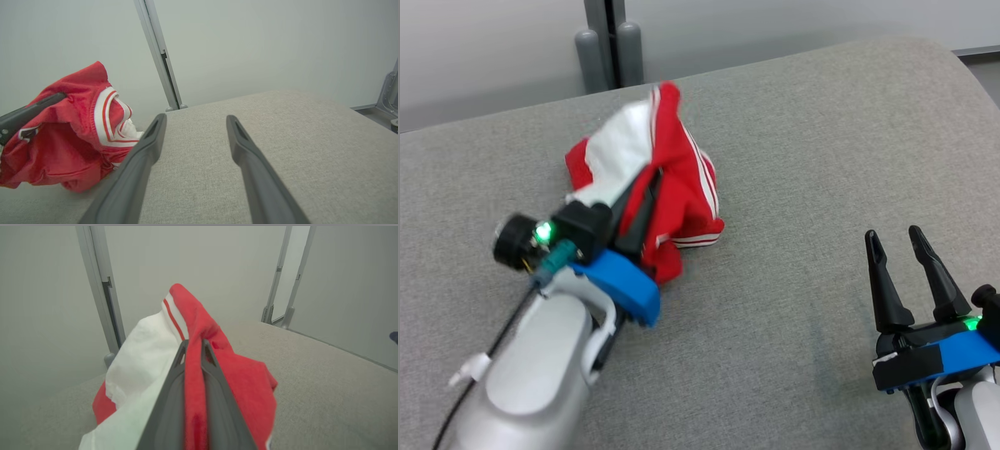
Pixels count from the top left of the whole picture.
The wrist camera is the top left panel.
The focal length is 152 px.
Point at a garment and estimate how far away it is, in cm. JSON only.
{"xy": [68, 140], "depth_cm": 19.7}
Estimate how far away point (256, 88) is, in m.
0.685
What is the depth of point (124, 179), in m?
0.062
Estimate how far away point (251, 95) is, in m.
0.432
